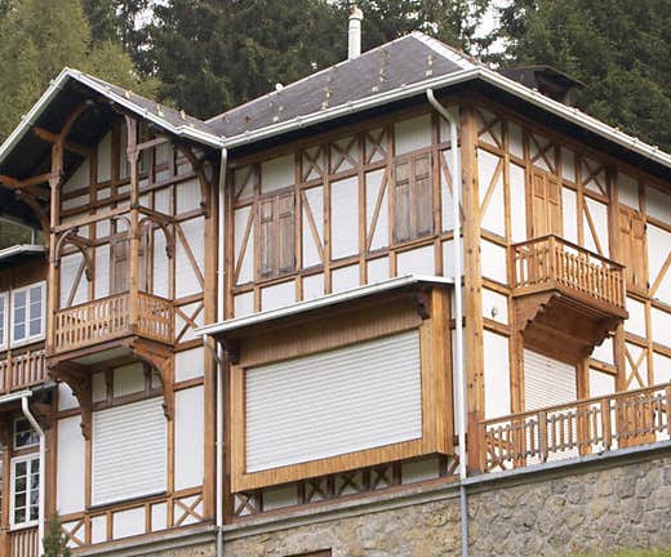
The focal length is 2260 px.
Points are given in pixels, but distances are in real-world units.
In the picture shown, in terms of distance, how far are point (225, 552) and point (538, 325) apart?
614 cm

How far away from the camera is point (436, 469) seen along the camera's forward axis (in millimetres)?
34097

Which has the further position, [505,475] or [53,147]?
[53,147]

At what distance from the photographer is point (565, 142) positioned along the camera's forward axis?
121ft

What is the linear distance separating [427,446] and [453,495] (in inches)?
32.5

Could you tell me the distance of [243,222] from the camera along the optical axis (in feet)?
123

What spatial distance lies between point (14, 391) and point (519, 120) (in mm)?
10447

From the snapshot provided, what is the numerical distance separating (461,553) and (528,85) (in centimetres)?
922

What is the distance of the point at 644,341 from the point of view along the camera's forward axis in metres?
37.4

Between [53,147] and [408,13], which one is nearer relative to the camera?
[53,147]

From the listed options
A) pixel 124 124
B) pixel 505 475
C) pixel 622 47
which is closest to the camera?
pixel 505 475

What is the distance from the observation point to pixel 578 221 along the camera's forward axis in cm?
3696

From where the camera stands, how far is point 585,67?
55.0 meters

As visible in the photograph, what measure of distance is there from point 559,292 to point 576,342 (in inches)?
59.6

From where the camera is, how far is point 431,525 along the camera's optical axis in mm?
33669

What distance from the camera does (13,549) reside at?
1553 inches

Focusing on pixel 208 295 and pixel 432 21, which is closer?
pixel 208 295

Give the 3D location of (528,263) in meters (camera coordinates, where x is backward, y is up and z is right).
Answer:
(-35.20, 0.23, 3.00)

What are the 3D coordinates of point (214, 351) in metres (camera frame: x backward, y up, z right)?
(-36.92, -1.19, -1.97)

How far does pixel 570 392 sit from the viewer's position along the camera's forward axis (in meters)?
35.8

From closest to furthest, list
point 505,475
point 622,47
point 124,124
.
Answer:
point 505,475, point 124,124, point 622,47

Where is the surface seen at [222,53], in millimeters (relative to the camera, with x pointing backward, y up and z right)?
(-62140, 6156, -3087)

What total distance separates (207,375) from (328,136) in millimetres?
4373
